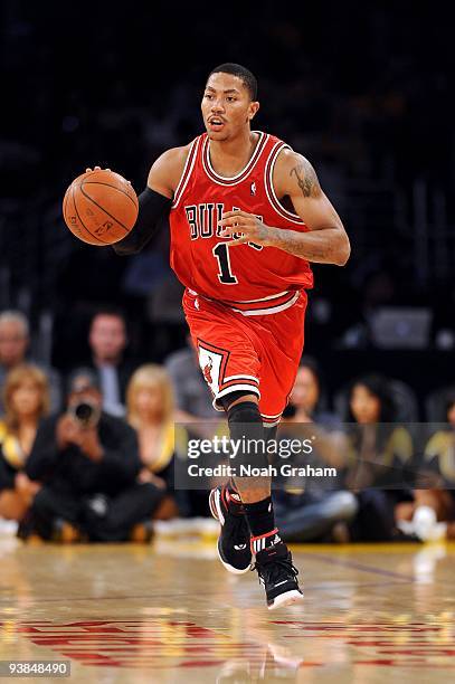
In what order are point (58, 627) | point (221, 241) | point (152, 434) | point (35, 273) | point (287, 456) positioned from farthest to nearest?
point (35, 273)
point (152, 434)
point (287, 456)
point (221, 241)
point (58, 627)

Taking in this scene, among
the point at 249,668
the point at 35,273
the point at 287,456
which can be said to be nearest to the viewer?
the point at 249,668

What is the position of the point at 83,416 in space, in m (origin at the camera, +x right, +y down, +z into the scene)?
(-0.99, 0.51, 16.69)

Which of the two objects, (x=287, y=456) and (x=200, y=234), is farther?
(x=287, y=456)

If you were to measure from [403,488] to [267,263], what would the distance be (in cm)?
800

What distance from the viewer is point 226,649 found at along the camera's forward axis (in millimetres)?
8008

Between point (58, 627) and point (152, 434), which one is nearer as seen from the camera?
point (58, 627)

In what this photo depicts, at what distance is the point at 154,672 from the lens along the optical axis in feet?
23.1

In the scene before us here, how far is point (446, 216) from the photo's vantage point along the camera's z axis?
1096 inches

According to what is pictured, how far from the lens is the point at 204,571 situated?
537 inches

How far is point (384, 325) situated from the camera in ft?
73.9

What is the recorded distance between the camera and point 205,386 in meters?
19.1

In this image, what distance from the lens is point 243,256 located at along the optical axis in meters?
10.7

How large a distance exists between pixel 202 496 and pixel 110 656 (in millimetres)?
11132

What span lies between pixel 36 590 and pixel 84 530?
5.78 metres

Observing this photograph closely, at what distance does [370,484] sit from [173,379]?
89.8 inches

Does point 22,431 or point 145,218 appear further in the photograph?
point 22,431

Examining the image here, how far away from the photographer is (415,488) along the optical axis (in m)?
18.5

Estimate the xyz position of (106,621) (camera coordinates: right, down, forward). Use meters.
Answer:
(-0.46, 1.08, 9.36)

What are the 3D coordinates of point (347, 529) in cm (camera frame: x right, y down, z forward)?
(89, 139, 1802)

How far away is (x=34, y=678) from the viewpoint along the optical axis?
677 centimetres

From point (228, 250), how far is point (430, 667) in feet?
12.0

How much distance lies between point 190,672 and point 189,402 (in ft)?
39.9
